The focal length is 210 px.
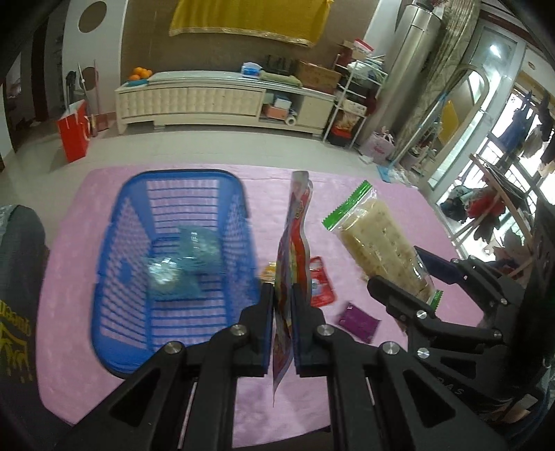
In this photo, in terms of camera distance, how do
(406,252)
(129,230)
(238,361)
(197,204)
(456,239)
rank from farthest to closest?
(456,239), (197,204), (129,230), (406,252), (238,361)

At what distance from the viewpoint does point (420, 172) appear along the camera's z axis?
2017 mm

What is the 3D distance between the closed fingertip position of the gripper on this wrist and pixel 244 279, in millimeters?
114

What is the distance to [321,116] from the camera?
1.571 m

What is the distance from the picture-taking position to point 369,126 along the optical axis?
1.650 m

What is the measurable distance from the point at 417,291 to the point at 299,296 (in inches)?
4.52

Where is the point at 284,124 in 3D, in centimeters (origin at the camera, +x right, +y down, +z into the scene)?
(2.9, -88.2, 157.5)

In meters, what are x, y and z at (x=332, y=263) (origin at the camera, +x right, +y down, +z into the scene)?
(0.100, 0.060, 0.408)

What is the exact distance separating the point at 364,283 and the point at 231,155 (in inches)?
46.29

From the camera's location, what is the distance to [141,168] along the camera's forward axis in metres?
0.431

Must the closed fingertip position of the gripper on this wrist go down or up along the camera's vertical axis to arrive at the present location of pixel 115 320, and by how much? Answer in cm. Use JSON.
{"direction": "down", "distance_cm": 6.7}

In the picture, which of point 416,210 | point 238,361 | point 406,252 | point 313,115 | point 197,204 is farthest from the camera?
point 313,115

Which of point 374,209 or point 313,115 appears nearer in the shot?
point 374,209

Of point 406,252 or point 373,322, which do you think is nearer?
point 406,252

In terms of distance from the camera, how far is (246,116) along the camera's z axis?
1.439 metres

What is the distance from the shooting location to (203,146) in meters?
1.275

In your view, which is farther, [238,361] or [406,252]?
[406,252]

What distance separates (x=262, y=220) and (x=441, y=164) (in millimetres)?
1958

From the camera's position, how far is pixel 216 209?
1.090ft

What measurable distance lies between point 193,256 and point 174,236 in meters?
0.094

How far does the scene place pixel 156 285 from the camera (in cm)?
25.9

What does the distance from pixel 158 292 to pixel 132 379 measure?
0.851ft

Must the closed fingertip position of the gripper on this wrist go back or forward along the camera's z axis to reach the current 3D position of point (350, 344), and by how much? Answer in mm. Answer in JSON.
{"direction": "back", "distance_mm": 62}

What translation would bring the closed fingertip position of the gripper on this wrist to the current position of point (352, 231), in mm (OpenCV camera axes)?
(49, -35, 9)

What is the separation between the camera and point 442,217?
5.272ft

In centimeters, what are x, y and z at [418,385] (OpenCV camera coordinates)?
(4.7, 5.2, 4.7)

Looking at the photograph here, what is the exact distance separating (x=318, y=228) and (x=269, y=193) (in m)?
0.141
